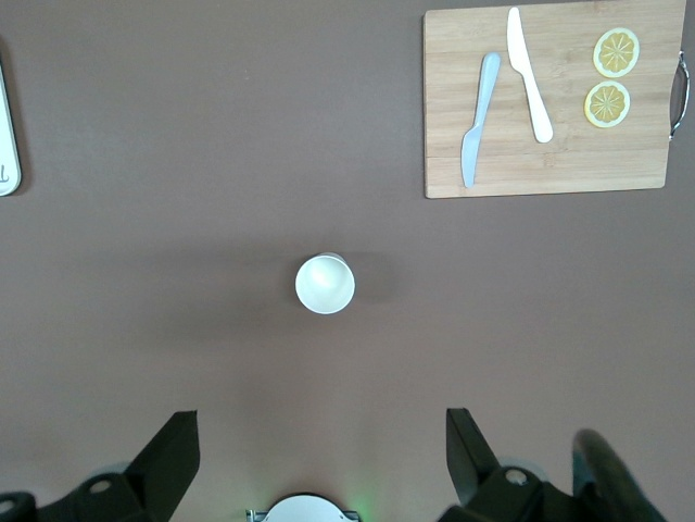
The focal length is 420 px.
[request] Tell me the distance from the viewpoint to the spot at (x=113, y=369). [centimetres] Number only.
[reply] 65.5
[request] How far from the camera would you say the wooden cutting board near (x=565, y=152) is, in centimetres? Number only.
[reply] 57.1
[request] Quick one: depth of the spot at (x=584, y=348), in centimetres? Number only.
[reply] 63.9
